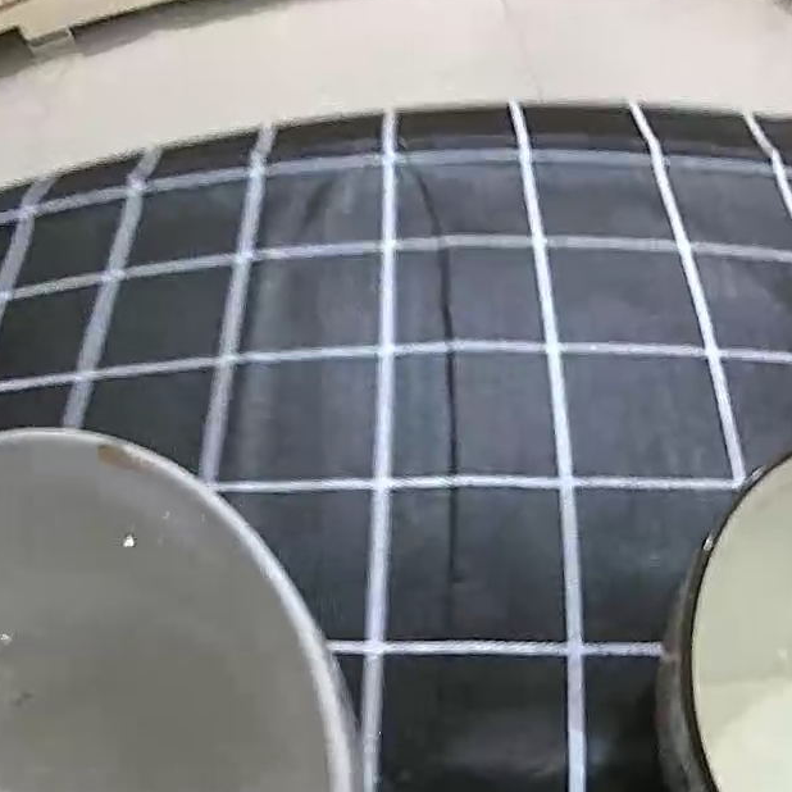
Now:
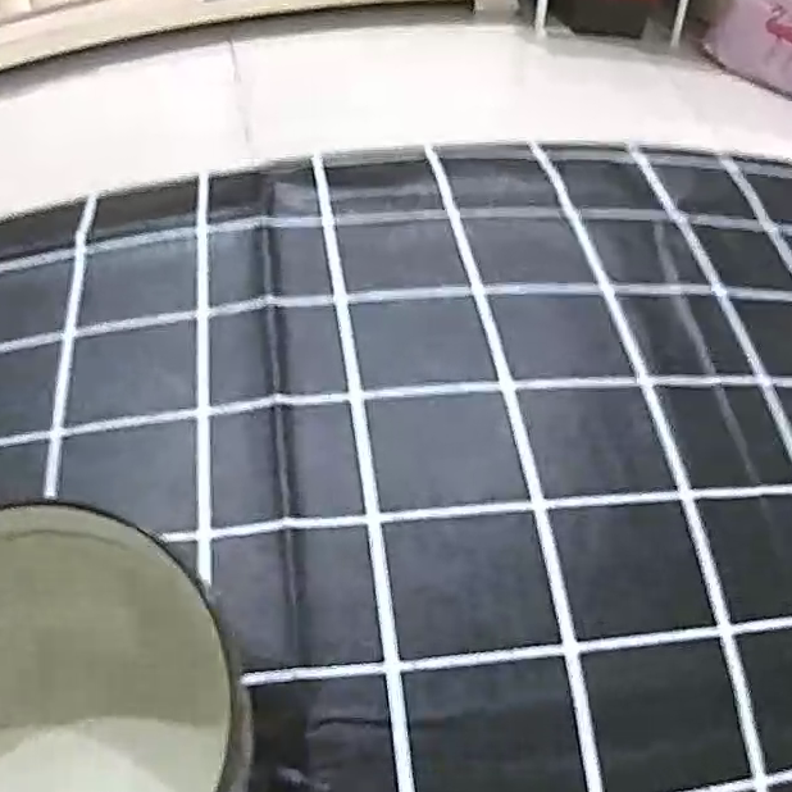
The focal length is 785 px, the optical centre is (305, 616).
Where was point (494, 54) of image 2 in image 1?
[748, 21]
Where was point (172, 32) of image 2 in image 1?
out of view
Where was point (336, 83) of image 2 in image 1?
[610, 33]
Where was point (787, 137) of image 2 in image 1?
out of view
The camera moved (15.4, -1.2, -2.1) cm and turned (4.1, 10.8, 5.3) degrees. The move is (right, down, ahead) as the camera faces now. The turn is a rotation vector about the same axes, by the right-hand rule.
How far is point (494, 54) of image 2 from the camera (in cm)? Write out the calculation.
In image 1: (748, 21)
Lens distortion: too large to triangulate
Depth by eye ≈ 105.7 cm
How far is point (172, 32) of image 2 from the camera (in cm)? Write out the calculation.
In image 1: out of view, so can't triangulate
Depth by eye ≈ 112.7 cm
